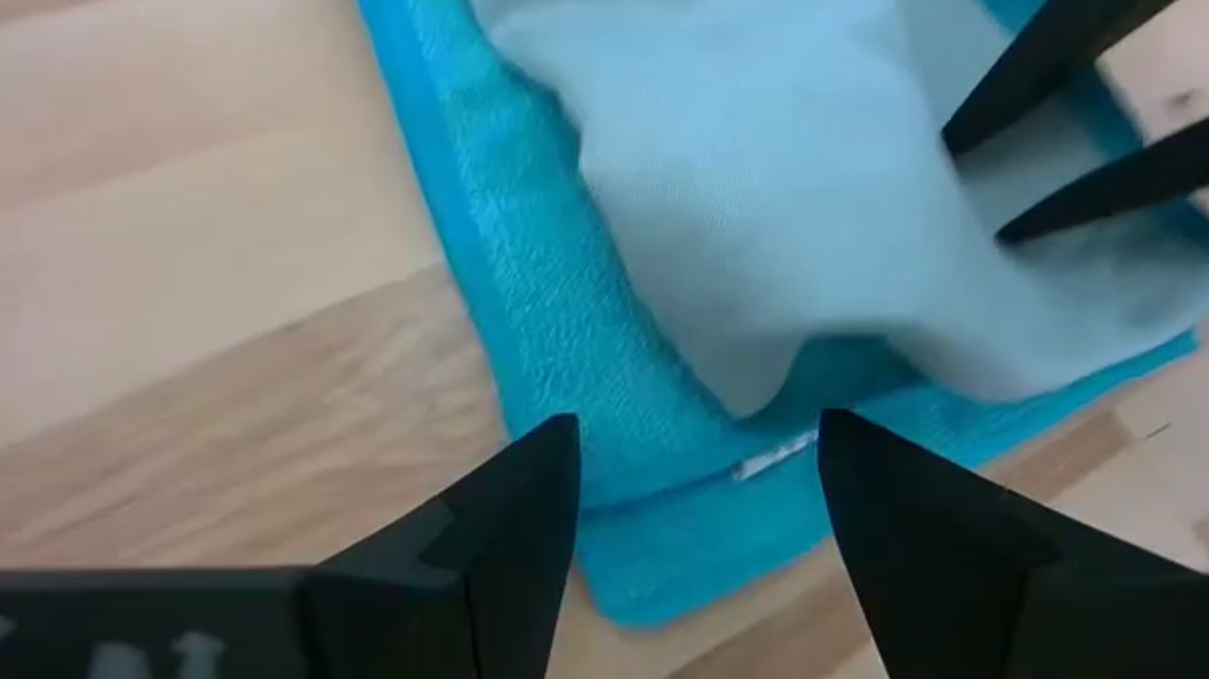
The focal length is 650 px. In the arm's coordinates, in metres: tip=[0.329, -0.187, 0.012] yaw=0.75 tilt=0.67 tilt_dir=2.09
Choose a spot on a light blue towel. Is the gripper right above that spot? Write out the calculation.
Light blue towel: pixel (791, 181)
Going straight down, the gripper lands at: (676, 449)
Offset right in the picture ≈ 0.019 m
Offset up in the picture ≈ 0.049 m
Picture right, in the arm's axes = (cos(yaw), sin(yaw)) = (cos(0.75), sin(0.75)) = (0.732, 0.682)
Picture up, in the arm's axes = (-sin(yaw), cos(yaw)) = (-0.682, 0.732)
Move = offset right × picture right + offset up × picture up = 0.019 × (0.732, 0.682) + 0.049 × (-0.682, 0.732) = (-0.020, 0.049) m
Target = tip + move = (0.329, -0.187) + (-0.020, 0.049) = (0.309, -0.138) m
Length of the move = √((-0.020)² + 0.049²) = 0.053 m
Lined up (within 0.02 m)? 0.053 ≥ 0.02, so no
